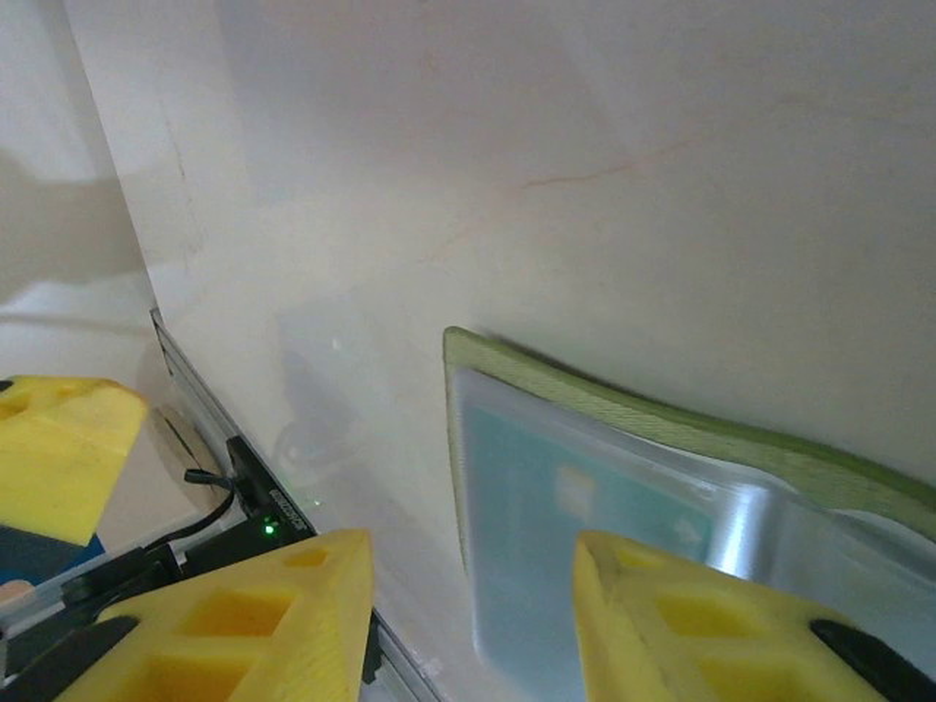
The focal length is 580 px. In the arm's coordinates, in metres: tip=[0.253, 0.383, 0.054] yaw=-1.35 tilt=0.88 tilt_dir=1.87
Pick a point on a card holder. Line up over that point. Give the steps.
Card holder: at (658, 421)
Where the gripper would land: (599, 472)
Error right in the picture ≈ 0.009 m
Error up in the picture ≈ 0.017 m
Picture right, in the arm's axes = (cos(yaw), sin(yaw)) = (cos(-1.35), sin(-1.35)) = (0.219, -0.976)
Picture up, in the arm's axes = (-sin(yaw), cos(yaw)) = (0.976, 0.219)
Move = error right · picture right + error up · picture up = 0.009 · (0.219, -0.976) + 0.017 · (0.976, 0.219) = (0.019, -0.005) m
Target = tip + move = (0.253, 0.383) + (0.019, -0.005) = (0.272, 0.378) m
Length of the move = √(0.019² + (-0.005)²) = 0.01965 m
Lined up already (within 0.02 m)? 0.01965 < 0.02, so yes
